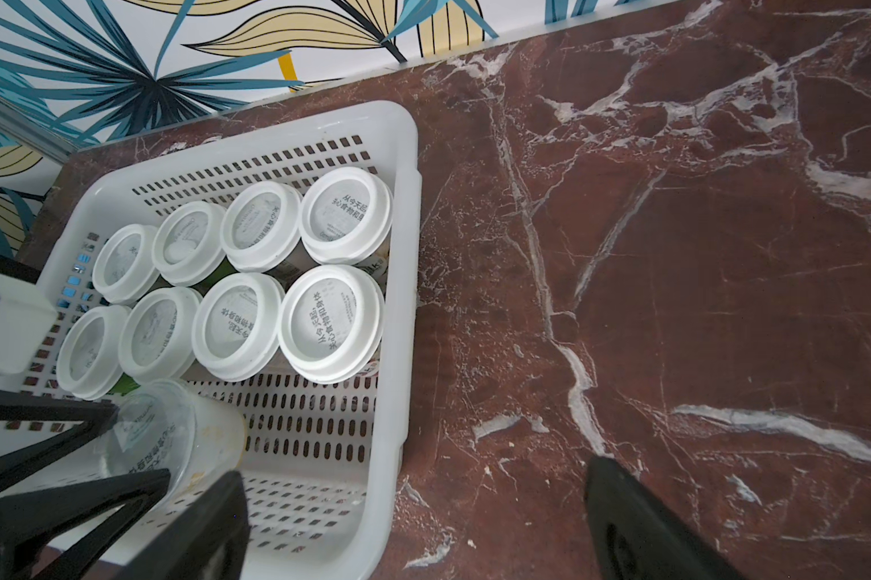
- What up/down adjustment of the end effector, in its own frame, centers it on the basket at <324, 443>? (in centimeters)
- 16.1 cm down
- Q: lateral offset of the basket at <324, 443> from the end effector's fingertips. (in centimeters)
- 7.2 cm left
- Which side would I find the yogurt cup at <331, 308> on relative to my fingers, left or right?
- left
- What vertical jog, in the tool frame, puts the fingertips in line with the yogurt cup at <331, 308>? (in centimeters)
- 5.3 cm down
